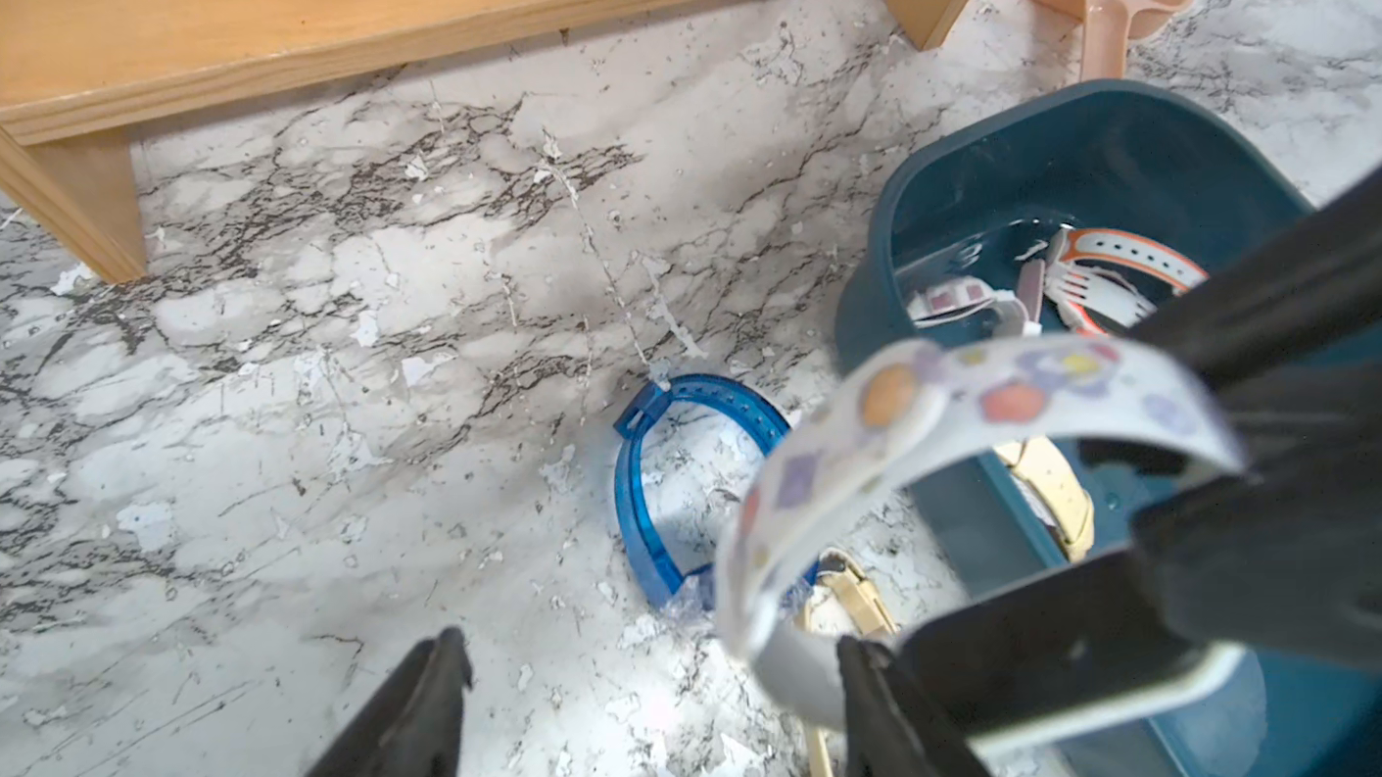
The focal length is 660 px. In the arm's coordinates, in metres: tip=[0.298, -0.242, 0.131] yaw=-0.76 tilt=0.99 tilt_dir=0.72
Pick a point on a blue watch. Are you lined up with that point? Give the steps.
Blue watch: pixel (706, 390)
Going straight down, the gripper lands at: (595, 683)
Gap right in the picture ≈ 0.035 m
Gap up in the picture ≈ 0.083 m
Picture right, in the arm's axes = (cos(yaw), sin(yaw)) = (cos(-0.76), sin(-0.76)) = (0.725, -0.689)
Picture up, in the arm's axes = (-sin(yaw), cos(yaw)) = (0.689, 0.725)
Move = gap right * picture right + gap up * picture up = 0.035 * (0.725, -0.689) + 0.083 * (0.689, 0.725) = (0.083, 0.036) m
New position = tip + move = (0.298, -0.242) + (0.083, 0.036) = (0.381, -0.206) m
Distance to move = sqrt(0.083^2 + 0.036^2) = 0.090 m
Lined up (within 0.02 m)? 0.090 >= 0.02, so no
